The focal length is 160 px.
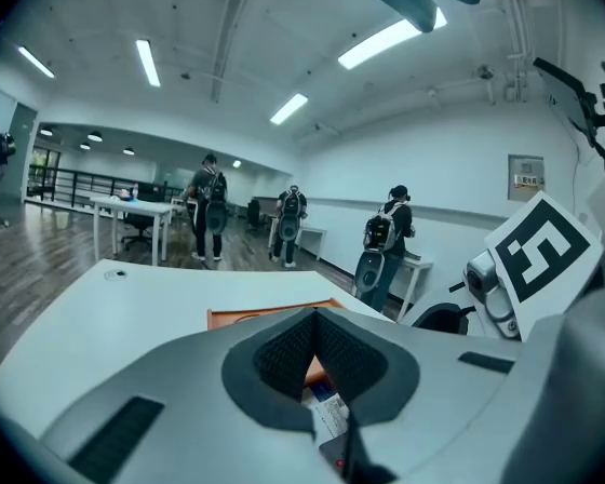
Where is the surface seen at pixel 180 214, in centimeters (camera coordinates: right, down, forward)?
(-354.5, -73.9, 415.7)

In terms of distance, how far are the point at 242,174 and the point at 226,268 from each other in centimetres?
354.2

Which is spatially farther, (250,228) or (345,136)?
(250,228)

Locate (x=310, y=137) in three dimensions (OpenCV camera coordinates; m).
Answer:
(0.189, -2.790, 3.874)

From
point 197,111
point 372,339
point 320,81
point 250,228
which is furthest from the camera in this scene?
point 250,228

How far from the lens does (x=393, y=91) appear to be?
1.718 meters

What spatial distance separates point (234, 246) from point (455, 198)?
3887 millimetres

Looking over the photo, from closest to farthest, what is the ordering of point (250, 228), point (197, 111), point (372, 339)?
point (372, 339) → point (197, 111) → point (250, 228)

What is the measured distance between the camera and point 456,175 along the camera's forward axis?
4.799ft

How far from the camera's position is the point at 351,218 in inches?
118.68

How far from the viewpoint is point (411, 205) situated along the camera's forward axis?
2.030m

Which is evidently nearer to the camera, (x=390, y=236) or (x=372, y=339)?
(x=372, y=339)

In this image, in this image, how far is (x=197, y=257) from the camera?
7.710 ft

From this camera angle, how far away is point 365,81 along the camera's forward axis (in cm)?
175.9

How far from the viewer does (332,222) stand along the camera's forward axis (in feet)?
11.317

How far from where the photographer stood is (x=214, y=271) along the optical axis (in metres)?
0.512

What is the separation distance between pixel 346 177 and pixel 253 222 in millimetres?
3333

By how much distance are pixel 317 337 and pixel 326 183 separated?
3813 millimetres

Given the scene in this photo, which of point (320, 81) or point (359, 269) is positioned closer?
point (359, 269)

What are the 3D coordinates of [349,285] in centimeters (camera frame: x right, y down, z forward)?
(77.7, 74.2, 264.1)

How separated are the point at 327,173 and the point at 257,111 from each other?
2367mm

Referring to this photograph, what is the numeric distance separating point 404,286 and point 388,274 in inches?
29.35

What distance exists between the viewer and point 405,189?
5.324 ft
